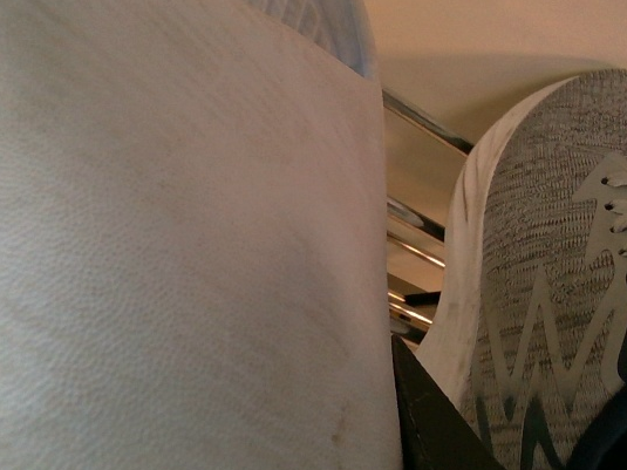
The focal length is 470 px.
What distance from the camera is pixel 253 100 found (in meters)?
0.068

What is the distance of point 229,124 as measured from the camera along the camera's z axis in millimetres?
65

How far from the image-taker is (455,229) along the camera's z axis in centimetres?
21.8

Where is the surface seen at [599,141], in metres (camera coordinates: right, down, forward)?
(0.123, -0.041, 0.195)

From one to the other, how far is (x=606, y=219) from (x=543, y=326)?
0.047 m

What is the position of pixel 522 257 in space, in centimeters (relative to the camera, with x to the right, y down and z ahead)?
(8.1, 0.9, 17.7)

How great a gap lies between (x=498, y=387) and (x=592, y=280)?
0.157 ft

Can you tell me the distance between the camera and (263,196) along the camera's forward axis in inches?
2.56

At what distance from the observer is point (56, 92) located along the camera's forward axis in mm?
62

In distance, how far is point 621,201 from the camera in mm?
168

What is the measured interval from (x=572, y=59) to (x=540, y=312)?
151 mm

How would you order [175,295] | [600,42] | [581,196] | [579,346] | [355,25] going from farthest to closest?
1. [600,42]
2. [581,196]
3. [579,346]
4. [355,25]
5. [175,295]

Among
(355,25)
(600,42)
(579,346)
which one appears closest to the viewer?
(355,25)

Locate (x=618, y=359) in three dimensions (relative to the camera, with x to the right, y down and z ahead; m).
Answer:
(0.090, 0.037, 0.132)

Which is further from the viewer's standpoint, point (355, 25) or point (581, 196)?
point (581, 196)

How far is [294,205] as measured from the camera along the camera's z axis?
6.8 centimetres

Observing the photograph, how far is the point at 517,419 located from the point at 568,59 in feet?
0.614

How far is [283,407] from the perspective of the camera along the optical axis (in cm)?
6.0

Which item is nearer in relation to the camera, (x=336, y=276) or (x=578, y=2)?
(x=336, y=276)

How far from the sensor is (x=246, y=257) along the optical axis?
0.062m

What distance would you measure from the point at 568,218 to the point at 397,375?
0.426 ft

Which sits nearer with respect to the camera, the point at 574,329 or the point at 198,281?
the point at 198,281
